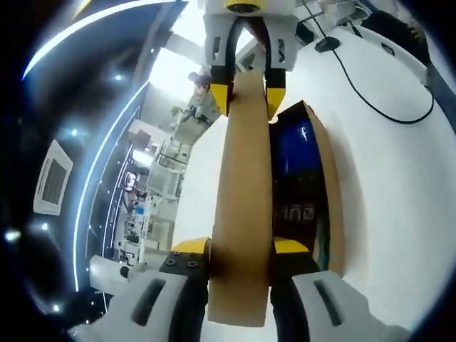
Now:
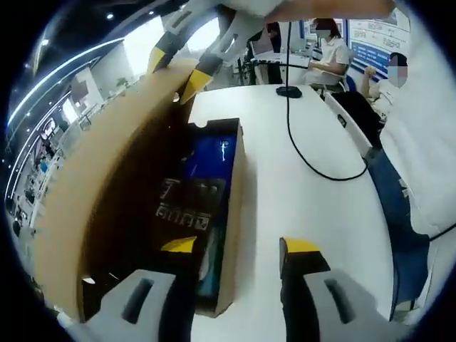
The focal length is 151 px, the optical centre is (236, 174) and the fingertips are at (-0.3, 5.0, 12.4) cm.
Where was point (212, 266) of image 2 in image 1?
[323, 248]
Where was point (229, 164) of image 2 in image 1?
[315, 147]
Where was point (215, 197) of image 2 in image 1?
[314, 184]
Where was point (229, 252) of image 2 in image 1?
[335, 232]
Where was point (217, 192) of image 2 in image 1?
[314, 179]
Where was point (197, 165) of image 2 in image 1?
[287, 160]
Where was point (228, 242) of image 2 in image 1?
[333, 223]
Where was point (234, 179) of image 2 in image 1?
[323, 161]
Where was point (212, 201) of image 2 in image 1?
[313, 189]
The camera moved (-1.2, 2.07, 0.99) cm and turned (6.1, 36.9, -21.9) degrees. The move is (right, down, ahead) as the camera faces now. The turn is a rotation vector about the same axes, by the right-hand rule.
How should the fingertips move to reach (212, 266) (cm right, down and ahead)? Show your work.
In image 1: (323, 248)
Lens distortion: too large to triangulate
Depth by eye ≈ 14.2 cm
Right of the camera ≈ -2.6 cm
Down from the camera ≈ 10.0 cm
From the fingertips = (right, down, depth) - fingertips = (-2.6, 10.0, 14.2) - (-0.3, 5.0, 12.4) = (-2.3, 5.0, 1.8) cm
Between the fingers? no
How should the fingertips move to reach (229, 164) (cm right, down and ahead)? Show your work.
In image 1: (315, 147)
Lens distortion: too large to triangulate
Depth by eye ≈ 23.0 cm
Right of the camera = (x - centre x) × depth / focal length = (229 - 236) × 23.0 / 151 = -1.1 cm
Down from the camera = (y - centre y) × depth / focal length = (164 - 174) × 23.0 / 151 = -1.5 cm
From the fingertips = (right, down, depth) - fingertips = (-1.1, -1.5, 23.0) - (-0.3, 5.0, 12.4) = (-0.8, -6.5, 10.6) cm
Between the fingers? no
